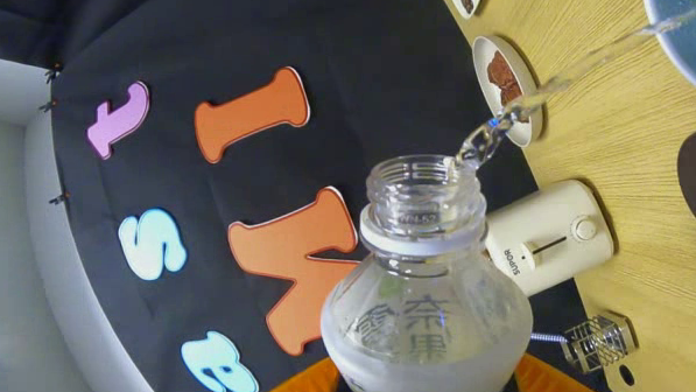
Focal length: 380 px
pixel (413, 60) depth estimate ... 72.9cm
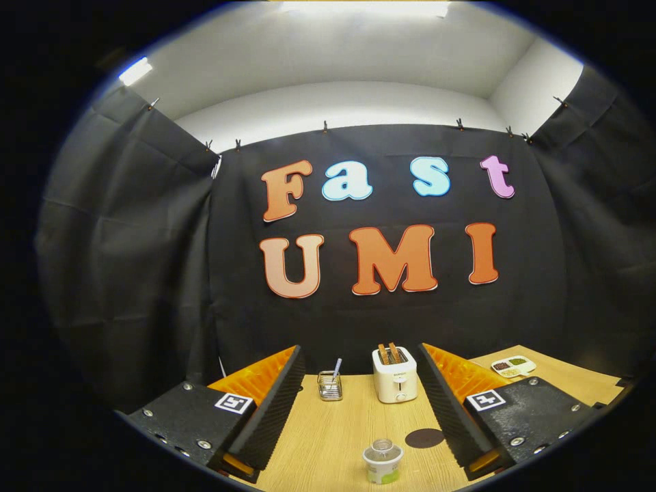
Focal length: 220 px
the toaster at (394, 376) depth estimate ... 46.8cm
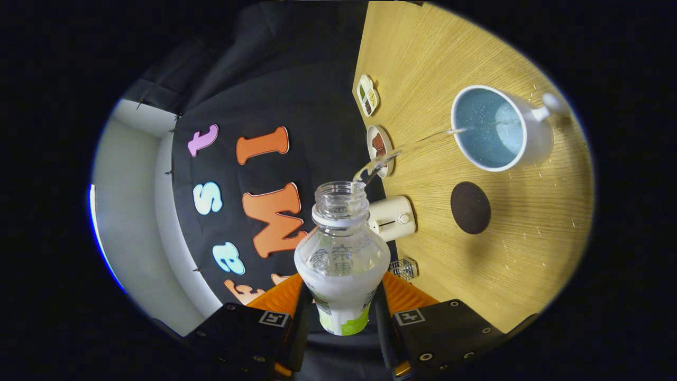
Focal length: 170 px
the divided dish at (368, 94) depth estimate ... 47.2cm
